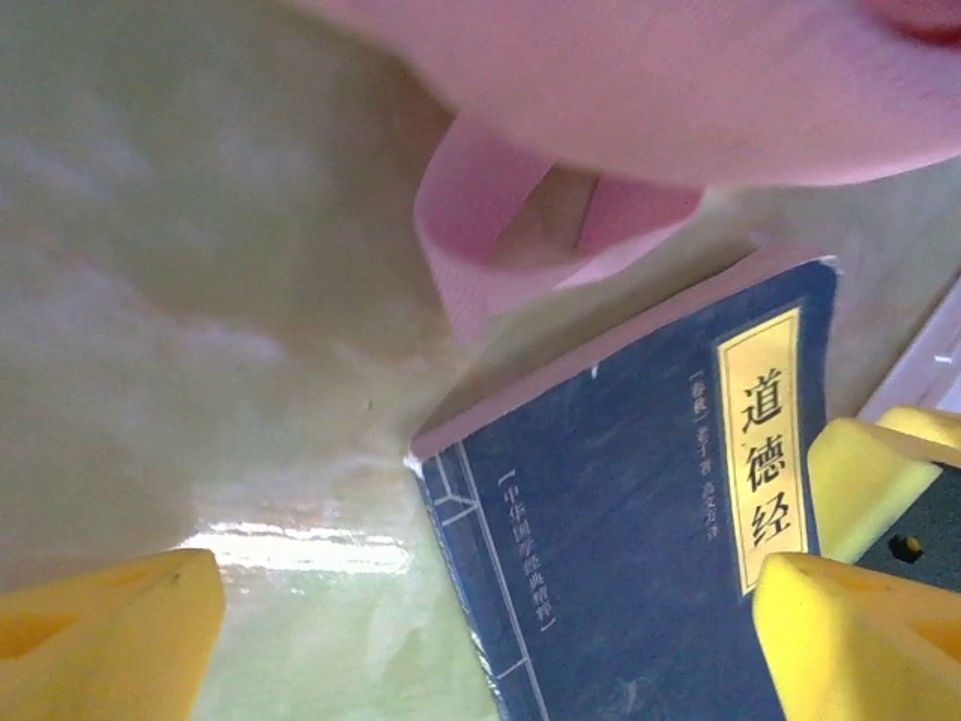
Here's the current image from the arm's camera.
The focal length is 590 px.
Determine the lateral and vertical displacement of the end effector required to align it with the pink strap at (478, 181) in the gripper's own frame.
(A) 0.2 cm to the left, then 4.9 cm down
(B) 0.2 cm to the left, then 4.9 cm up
(B)
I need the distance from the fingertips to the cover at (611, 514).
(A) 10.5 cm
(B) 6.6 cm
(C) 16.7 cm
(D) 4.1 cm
(B)
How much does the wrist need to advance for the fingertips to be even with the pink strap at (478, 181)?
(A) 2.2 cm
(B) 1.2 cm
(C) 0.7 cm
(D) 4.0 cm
(D)
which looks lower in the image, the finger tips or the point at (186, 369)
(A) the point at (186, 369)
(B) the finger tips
(B)
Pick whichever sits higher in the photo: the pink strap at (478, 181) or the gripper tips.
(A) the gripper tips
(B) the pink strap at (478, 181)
(B)
